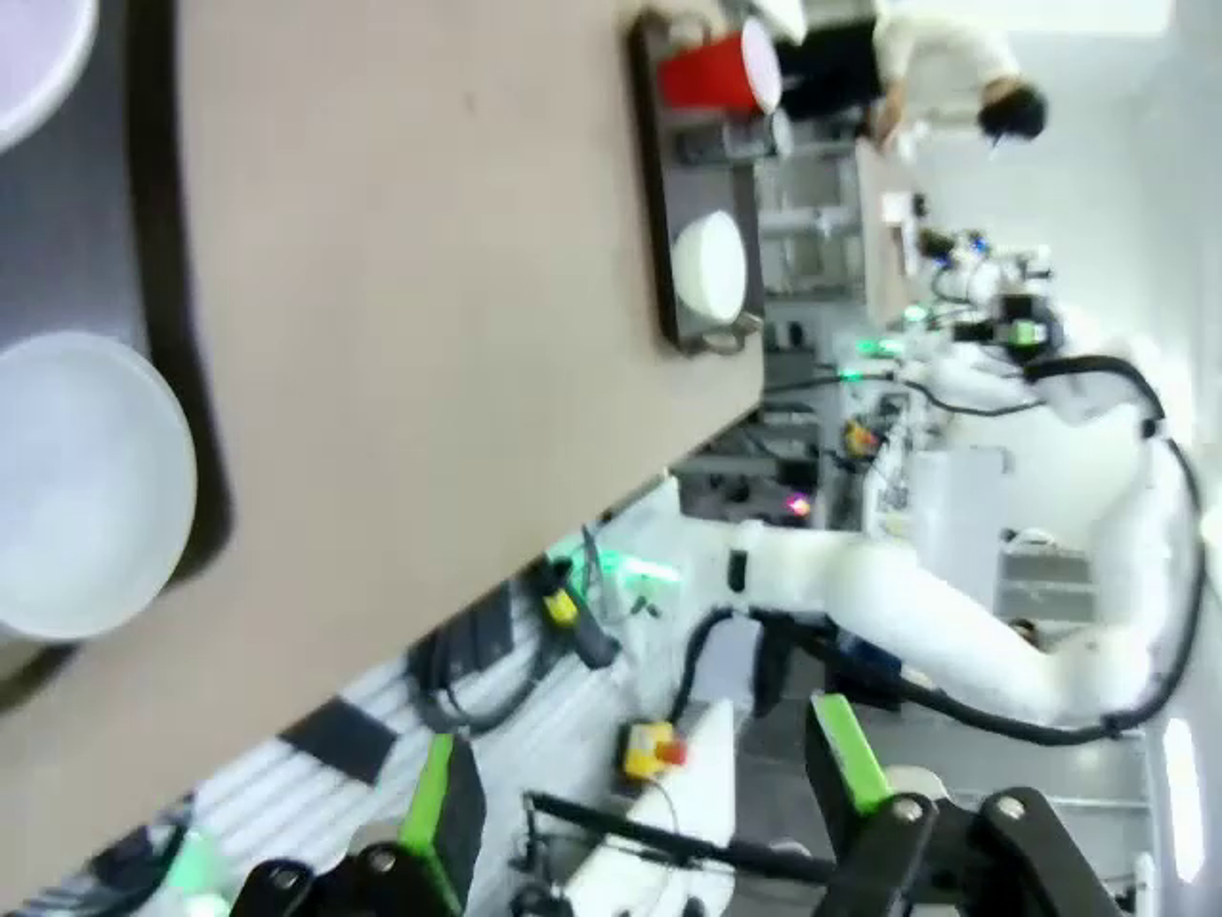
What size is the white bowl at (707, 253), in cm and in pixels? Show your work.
True size ≈ 10.9 cm
Opposite edges: (709, 214), (709, 318)
Apparent size = 318 - 214 = 104 px
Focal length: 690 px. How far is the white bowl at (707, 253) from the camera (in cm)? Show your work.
Distance from the camera = focal length × true size / apparent size = 690 × 10.9 / 104 = 72.3 cm
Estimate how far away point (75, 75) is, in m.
0.21
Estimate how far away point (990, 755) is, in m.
3.11
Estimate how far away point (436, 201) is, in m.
0.43
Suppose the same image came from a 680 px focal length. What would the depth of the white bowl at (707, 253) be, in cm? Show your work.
Distance from the camera = focal length × true size / apparent size = 680 × 10.9 / 104 = 71.3 cm
